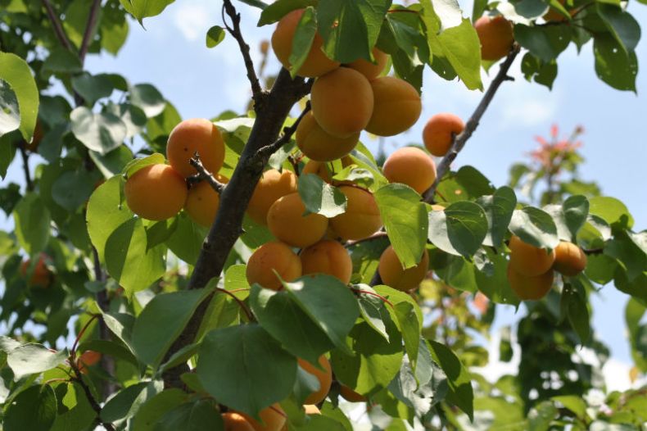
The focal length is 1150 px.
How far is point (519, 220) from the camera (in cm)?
98.9
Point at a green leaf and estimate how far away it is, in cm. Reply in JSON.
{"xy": [245, 368], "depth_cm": 70.6}
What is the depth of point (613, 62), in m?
1.195
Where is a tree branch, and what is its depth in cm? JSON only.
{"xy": [237, 201], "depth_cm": 83.2}
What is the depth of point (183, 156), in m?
0.875
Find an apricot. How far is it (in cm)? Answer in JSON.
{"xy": [342, 102], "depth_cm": 77.5}
